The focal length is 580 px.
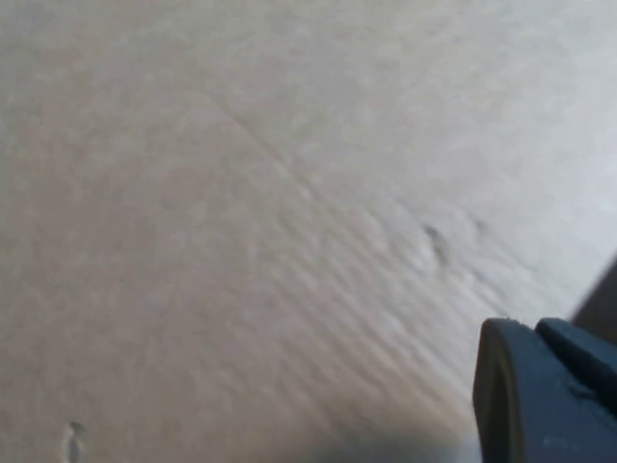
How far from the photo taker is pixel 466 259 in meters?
0.260

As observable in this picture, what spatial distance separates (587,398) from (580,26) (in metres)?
0.327

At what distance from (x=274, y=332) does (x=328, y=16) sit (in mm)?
181

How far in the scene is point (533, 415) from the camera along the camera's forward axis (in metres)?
0.079

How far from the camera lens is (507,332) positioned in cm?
10.7

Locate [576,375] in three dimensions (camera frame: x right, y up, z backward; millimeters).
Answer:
(42, -22, -93)

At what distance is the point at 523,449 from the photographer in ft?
0.233

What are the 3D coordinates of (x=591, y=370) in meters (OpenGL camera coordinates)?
(0.044, -0.021, -0.093)

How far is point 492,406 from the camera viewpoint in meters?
0.107

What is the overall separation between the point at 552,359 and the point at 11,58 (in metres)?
0.291

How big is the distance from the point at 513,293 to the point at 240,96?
0.521ft

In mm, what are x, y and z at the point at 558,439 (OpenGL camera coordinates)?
(31, -25, -73)

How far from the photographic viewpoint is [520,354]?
0.097 m

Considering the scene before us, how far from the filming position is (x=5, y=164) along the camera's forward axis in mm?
265

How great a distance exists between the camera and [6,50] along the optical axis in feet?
0.961

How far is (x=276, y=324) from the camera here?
24.4 centimetres

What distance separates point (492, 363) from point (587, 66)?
0.284 meters
